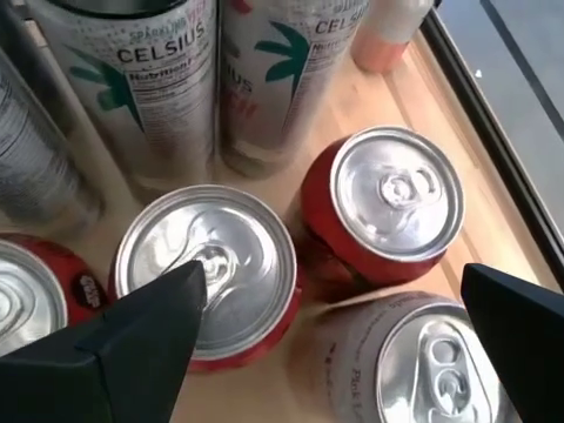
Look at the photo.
Operator: the silver canned beverage at (133, 48) relative to the jaws, all three axes please
Round it.
Robot: 6 cm left, 6 cm up, 2 cm forward
Operator: Please estimate the fingertips' distance from the silver-topped can at (11, 288). Round it.
Robot: 9 cm
